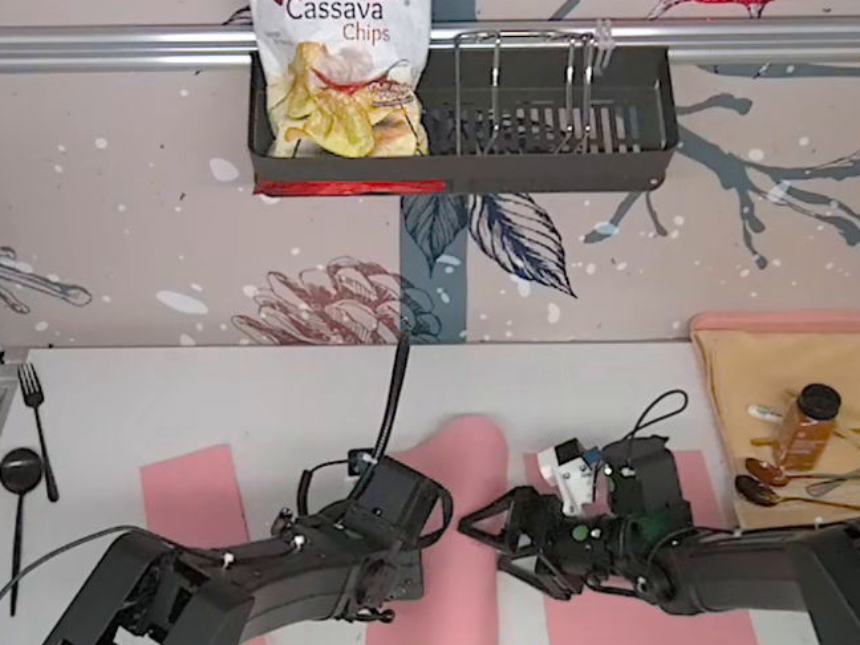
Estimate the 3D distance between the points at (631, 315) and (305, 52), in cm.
58.7
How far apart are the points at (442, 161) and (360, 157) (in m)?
0.090
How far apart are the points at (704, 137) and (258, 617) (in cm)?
80.5
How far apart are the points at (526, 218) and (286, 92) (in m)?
0.373
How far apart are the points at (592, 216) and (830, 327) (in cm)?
36.0
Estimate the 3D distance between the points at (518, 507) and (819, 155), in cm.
56.4
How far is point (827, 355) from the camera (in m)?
1.206
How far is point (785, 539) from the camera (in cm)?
66.2
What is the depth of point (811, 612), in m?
0.607
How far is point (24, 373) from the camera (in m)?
1.205
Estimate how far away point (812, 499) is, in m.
1.072
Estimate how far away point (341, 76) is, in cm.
86.1
